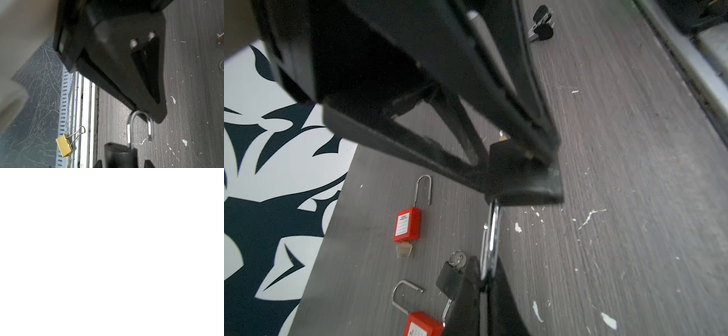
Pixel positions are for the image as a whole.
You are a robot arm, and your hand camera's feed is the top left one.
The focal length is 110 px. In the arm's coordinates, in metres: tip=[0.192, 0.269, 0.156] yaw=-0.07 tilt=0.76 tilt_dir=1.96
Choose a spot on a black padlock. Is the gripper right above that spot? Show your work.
Black padlock: pixel (121, 166)
Spot straight below the gripper: (122, 165)
Offset right in the image ≈ 0.003 m
Offset up in the image ≈ 0.002 m
Image right, in the arm's axes = (cos(yaw), sin(yaw)) = (cos(-0.07), sin(-0.07)) = (0.998, -0.070)
Image up, in the arm's axes = (-sin(yaw), cos(yaw)) = (0.070, 0.998)
Move = offset right × image right + offset up × image up = 0.003 × (0.998, -0.070) + 0.002 × (0.070, 0.998) = (0.003, 0.002) m
New position = tip + move = (0.192, 0.269) + (0.003, 0.002) = (0.195, 0.271) m
Distance to move = √(0.003² + 0.002²) = 0.004 m
Lined up (within 0.02 m)? 0.004 < 0.02, so yes
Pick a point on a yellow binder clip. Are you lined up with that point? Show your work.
Yellow binder clip: pixel (64, 145)
Spot straight below the gripper: (122, 165)
Offset right in the image ≈ -0.219 m
Offset up in the image ≈ -0.017 m (measured parallel to the ground, though from here the point appears above the landing spot)
Image right, in the arm's axes = (cos(yaw), sin(yaw)) = (cos(-0.07), sin(-0.07)) = (0.998, -0.070)
Image up, in the arm's axes = (-sin(yaw), cos(yaw)) = (0.070, 0.998)
Move = offset right × image right + offset up × image up = -0.219 × (0.998, -0.070) + (-0.017) × (0.070, 0.998) = (-0.220, -0.002) m
New position = tip + move = (0.192, 0.269) + (-0.220, -0.002) = (-0.028, 0.267) m
Distance to move = √((-0.220)² + (-0.002)²) = 0.220 m
Lined up (within 0.02 m)? 0.220 ≥ 0.02, so no
